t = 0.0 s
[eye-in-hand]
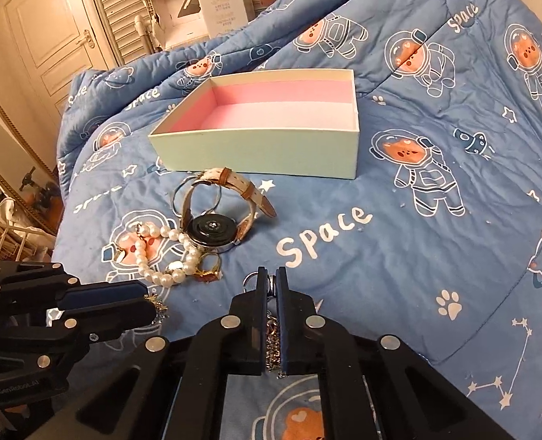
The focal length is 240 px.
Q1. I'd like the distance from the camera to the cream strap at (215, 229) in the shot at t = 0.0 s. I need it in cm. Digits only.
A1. 18.5

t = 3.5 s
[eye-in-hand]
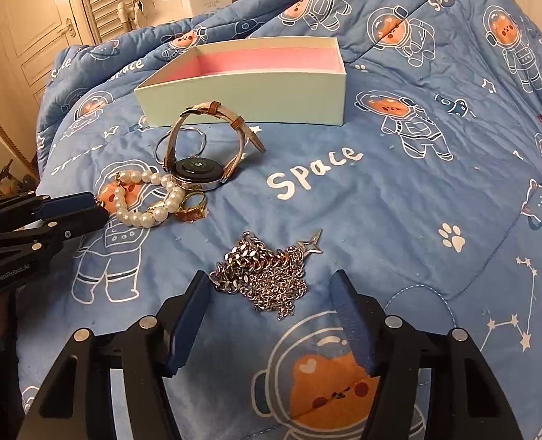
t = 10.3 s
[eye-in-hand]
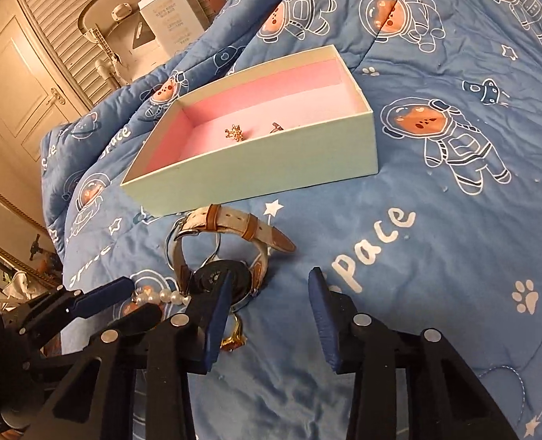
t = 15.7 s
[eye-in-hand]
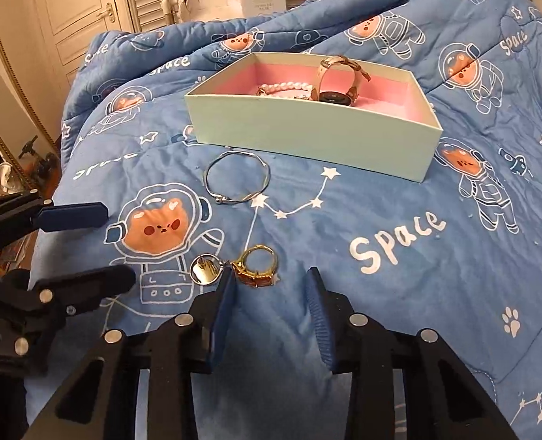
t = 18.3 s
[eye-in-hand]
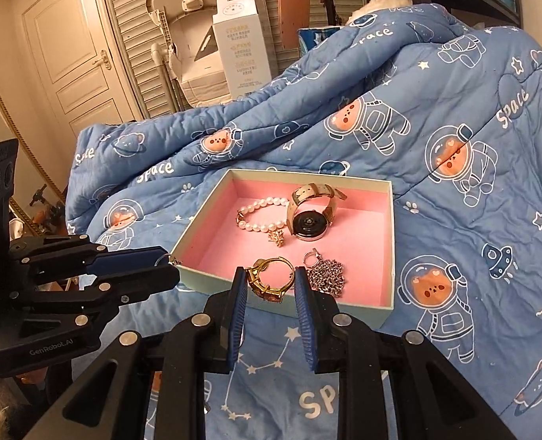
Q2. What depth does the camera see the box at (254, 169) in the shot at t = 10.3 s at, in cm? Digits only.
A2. 15.6

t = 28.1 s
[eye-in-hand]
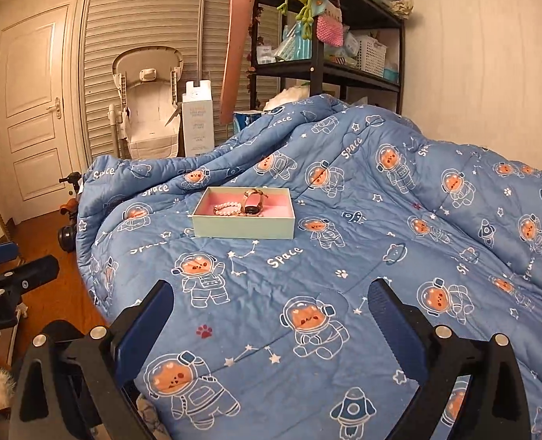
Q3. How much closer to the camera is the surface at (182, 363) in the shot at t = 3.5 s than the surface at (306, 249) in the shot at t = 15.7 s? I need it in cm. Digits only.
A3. 6.5

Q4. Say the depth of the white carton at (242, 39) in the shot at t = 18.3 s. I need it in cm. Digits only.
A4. 45.9

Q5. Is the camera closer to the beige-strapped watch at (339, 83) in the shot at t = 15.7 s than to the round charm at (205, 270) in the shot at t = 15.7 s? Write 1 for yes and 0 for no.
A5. 0

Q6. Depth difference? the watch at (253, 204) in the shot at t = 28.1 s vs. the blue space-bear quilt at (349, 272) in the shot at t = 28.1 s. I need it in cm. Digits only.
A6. 17.1

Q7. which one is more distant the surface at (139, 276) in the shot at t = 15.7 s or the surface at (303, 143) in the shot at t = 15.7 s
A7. surface at (303, 143) in the shot at t = 15.7 s

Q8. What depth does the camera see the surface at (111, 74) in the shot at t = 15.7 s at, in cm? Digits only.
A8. 27.4

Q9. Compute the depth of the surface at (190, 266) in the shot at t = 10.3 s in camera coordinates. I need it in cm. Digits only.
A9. 16.4

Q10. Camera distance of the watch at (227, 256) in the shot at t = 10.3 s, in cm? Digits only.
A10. 15.9

